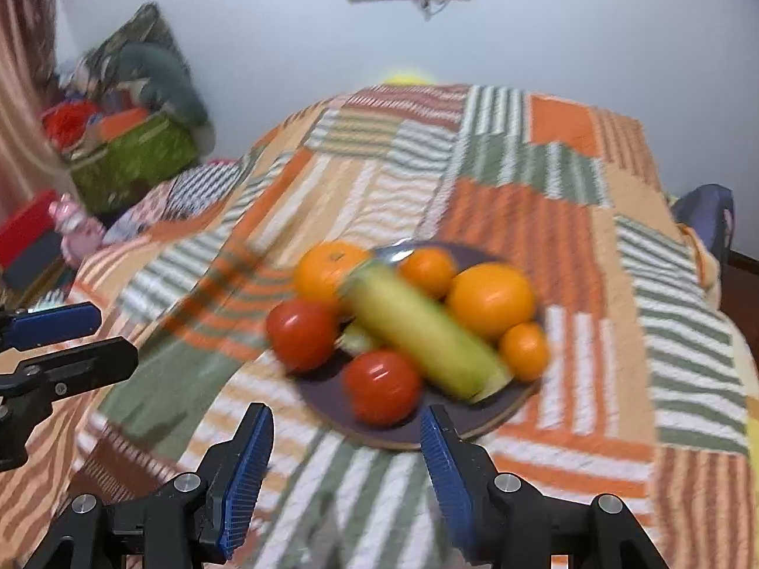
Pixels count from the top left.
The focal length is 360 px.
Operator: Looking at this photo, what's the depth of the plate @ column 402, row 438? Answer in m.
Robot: Roughly 0.201 m.
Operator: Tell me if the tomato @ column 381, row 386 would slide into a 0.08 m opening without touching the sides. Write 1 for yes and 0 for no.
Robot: 1
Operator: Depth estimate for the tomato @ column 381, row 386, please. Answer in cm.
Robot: Looks like 19.7 cm.
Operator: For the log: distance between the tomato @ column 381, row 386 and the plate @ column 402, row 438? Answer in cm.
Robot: They're about 3.5 cm apart.
